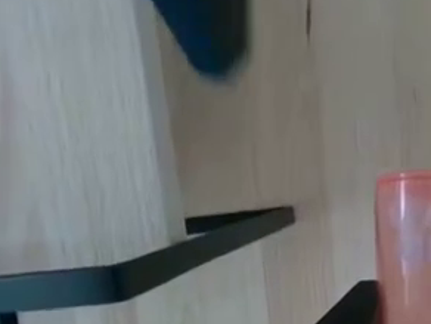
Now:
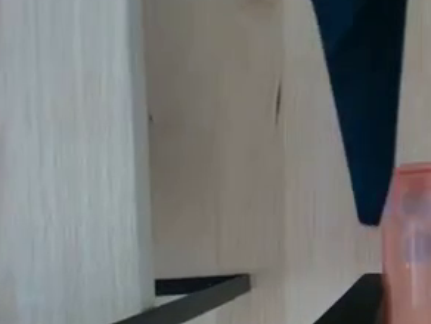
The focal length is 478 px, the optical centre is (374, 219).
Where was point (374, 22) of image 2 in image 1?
moved
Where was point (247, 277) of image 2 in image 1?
[290, 209]
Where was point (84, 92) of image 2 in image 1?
[85, 5]
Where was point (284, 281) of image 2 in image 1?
[327, 212]
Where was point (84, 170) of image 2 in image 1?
[95, 95]
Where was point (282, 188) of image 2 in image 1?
[320, 113]
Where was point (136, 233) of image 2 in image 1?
[156, 161]
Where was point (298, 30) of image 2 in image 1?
out of view
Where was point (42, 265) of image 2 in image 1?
[64, 201]
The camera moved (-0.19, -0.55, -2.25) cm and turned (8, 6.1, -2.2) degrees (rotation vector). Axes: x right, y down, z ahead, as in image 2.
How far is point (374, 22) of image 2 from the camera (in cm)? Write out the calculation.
In image 1: it moved, so can't triangulate
Depth by eye ≈ 6.3 cm
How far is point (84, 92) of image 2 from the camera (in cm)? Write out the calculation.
In image 1: (85, 5)
Lens distortion: small
With the camera's turn undone = (85, 5) rotated by (-8, -6.1, 2.2) degrees = (37, 57)
Disparity in x = 37 - 84 = -47 px
Pixels from centre = 37 - 374 = -337 px
Depth = (focal length * move right - pixels from centre * move ahead) / disparity = (478 * (-0.19) - (-337) * (-2.25)) / (-47) = (-90.82 - 758.25) / (-47) = -849.07 / (-47) = 18.1 cm
